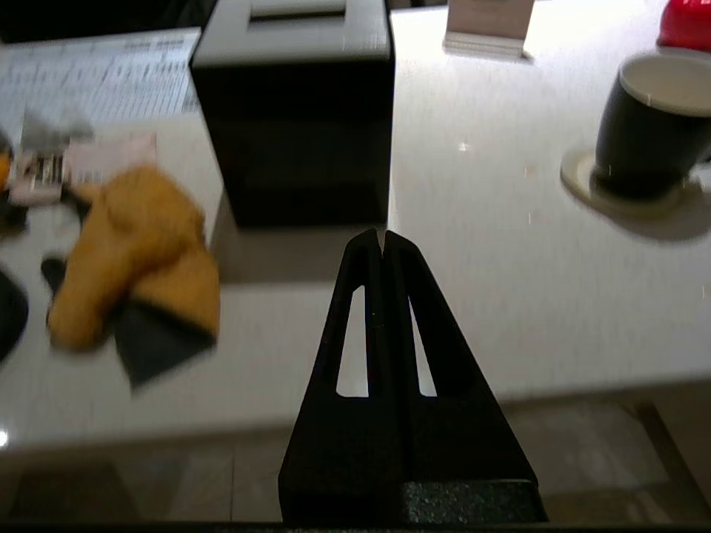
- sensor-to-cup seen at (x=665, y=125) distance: 36.7 centimetres
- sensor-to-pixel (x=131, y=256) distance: 31.4 centimetres
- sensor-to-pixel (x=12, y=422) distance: 28.3 centimetres
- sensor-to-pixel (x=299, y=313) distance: 34.6 centimetres
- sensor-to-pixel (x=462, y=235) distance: 40.1 centimetres
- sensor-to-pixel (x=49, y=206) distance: 39.7 centimetres
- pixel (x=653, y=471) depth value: 103.8 centimetres
